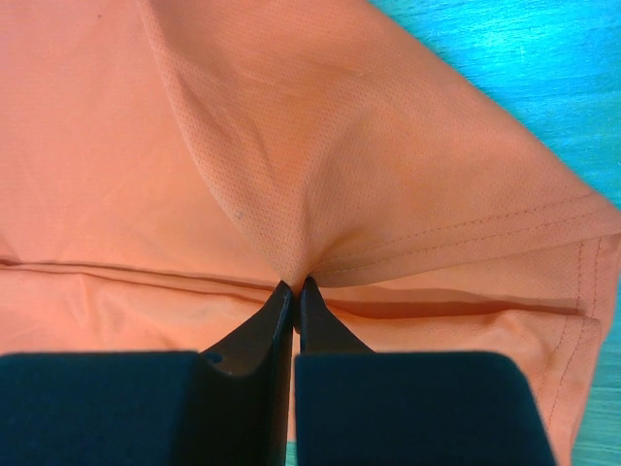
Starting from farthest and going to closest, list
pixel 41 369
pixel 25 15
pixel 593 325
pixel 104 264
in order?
pixel 104 264 > pixel 25 15 > pixel 593 325 > pixel 41 369

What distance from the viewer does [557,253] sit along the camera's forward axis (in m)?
0.16

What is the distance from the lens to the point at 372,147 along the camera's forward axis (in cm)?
15.1

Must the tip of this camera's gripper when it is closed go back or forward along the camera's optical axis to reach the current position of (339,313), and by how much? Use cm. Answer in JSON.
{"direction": "forward", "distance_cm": 4.4}

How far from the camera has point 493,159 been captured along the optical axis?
0.481 feet

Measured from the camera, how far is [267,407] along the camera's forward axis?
0.06 meters

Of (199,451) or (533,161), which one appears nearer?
(199,451)

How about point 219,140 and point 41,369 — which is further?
point 219,140

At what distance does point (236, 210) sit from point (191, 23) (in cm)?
7.4

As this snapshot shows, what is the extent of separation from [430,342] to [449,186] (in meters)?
0.07

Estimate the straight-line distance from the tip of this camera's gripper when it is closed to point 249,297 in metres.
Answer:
0.07

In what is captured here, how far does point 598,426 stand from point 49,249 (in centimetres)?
33.7

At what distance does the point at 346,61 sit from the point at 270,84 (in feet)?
0.10

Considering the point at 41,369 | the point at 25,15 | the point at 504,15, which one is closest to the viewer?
the point at 41,369

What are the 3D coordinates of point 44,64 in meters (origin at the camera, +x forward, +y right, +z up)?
(0.198, -0.141, 0.089)

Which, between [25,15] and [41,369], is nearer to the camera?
[41,369]

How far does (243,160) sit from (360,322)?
98mm

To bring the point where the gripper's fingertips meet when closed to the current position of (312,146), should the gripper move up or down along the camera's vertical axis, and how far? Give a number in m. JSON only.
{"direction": "up", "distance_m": 0.054}

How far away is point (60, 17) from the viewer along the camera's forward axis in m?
0.18

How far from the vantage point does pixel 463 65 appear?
5.90 inches

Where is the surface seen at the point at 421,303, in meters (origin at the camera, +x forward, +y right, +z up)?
(0.183, 0.052, -0.033)

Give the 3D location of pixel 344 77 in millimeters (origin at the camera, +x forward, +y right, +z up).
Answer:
(144, 12, 60)

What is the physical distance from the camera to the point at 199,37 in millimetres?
146

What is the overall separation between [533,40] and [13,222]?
30.5cm

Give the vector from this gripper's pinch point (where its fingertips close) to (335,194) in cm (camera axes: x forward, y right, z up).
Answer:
(0.3, 1.5, 3.6)

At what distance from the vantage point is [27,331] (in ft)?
0.92

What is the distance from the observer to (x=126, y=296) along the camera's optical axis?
9.20 inches
